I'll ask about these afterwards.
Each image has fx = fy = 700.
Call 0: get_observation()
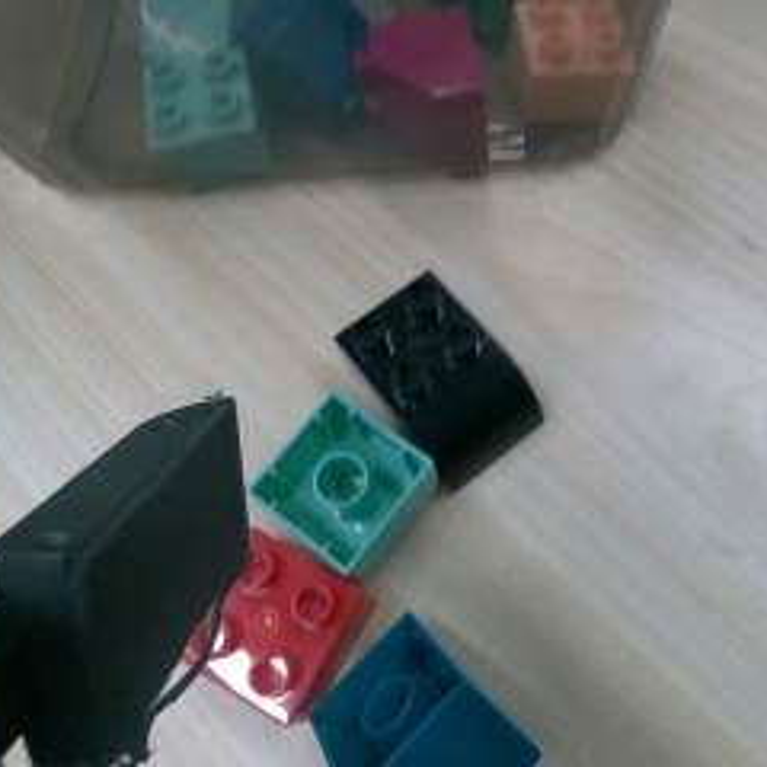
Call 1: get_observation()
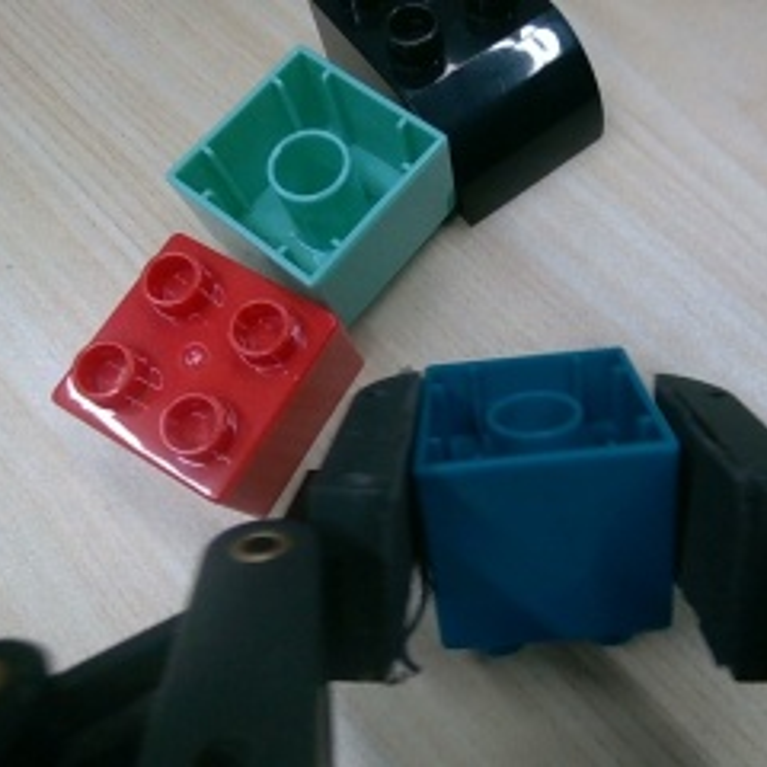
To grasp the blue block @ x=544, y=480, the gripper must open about 2.9 cm.
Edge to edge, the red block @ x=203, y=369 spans 3.5 cm.
